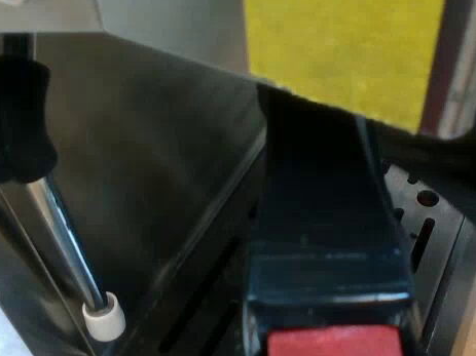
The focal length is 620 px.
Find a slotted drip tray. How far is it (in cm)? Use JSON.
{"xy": [208, 324], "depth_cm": 25.7}
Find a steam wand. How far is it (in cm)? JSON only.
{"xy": [74, 263], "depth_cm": 19.4}
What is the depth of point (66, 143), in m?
0.18
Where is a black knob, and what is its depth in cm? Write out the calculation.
Location: (7, 114)
Edge pixels: (14, 56), (14, 181)
Size in pixels = 181 − 56 = 125 px
Real size ≈ 2.9 cm
Distance = focal length × real size ÷ size in pixels = 620 × 2.9 ÷ 125 = 14.4 cm
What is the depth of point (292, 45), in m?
0.09
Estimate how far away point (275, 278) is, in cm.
8.9
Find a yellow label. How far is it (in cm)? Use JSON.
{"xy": [346, 47], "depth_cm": 8.1}
